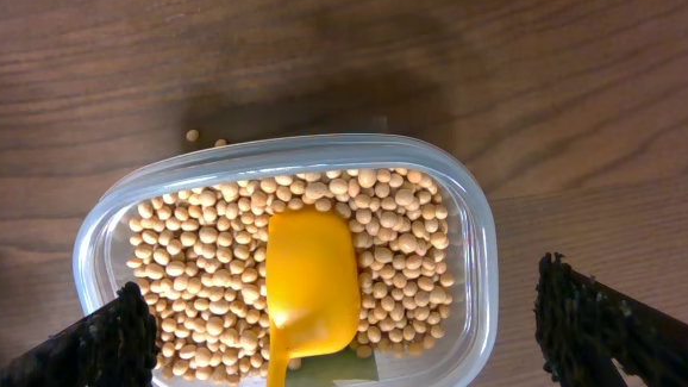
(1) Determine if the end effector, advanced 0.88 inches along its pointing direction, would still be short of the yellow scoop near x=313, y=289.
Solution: Yes.
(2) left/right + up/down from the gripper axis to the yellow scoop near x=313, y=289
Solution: 0.3 inches left, 1.5 inches down.
